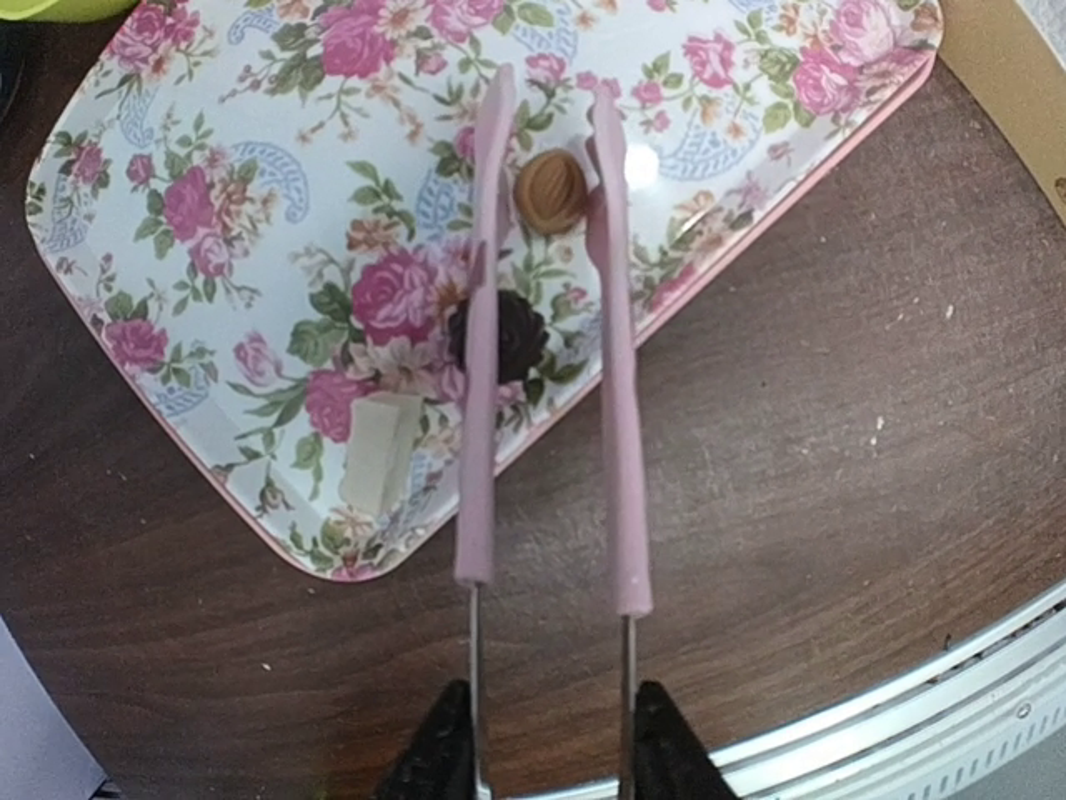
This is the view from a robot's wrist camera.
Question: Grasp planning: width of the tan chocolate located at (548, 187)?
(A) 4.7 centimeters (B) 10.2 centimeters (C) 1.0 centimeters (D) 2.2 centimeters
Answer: D

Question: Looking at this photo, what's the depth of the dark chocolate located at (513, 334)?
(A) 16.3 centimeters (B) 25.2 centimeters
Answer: A

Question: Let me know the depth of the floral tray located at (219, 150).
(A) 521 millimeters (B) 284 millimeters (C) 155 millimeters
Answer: C

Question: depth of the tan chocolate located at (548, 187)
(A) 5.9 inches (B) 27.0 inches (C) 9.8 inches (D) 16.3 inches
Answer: A

